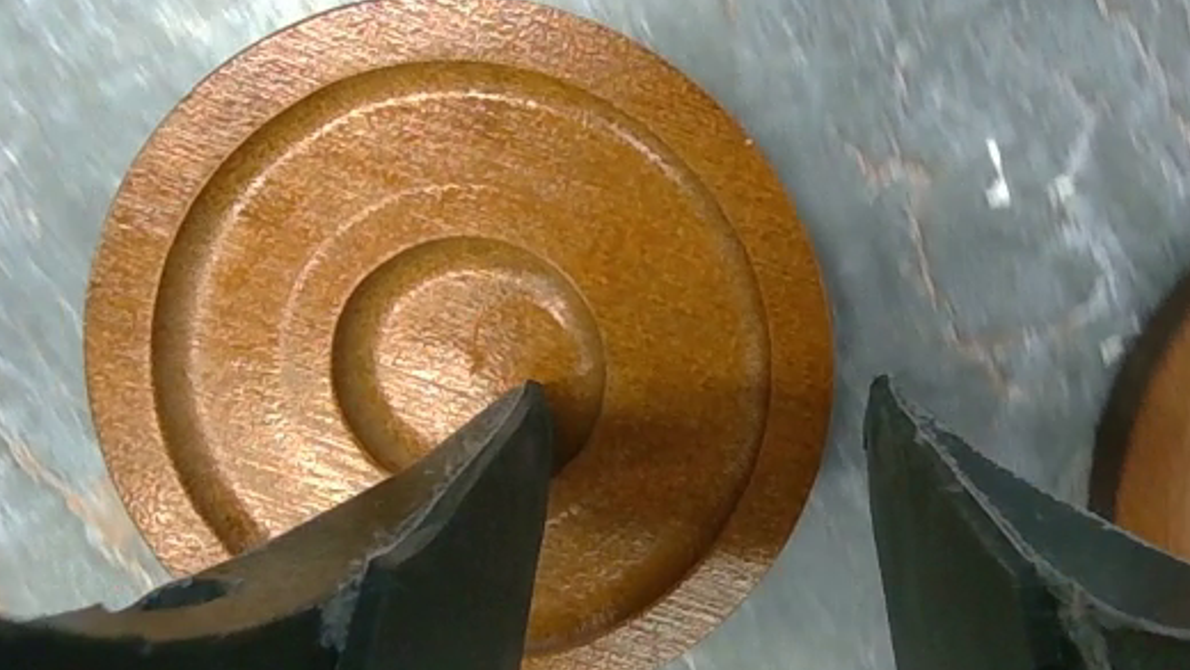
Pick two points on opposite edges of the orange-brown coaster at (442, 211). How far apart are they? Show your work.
Physical span ~ 11.1 cm
Edge pixels: (120, 191), (815, 470)
Span in the image = sqrt((815 - 120)**2 + (470 - 191)**2) = 749 px
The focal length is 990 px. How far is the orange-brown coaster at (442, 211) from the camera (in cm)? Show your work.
Distance from the camera = focal length * physical span / span in the image = 990 * 11.1 / 749 = 14.7 cm
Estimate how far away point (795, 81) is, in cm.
15.1
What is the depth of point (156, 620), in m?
0.062
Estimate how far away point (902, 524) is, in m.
0.122
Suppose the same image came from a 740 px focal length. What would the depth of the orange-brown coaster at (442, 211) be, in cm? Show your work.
Distance from the camera = focal length * physical span / span in the image = 740 * 11.1 / 749 = 11.0 cm
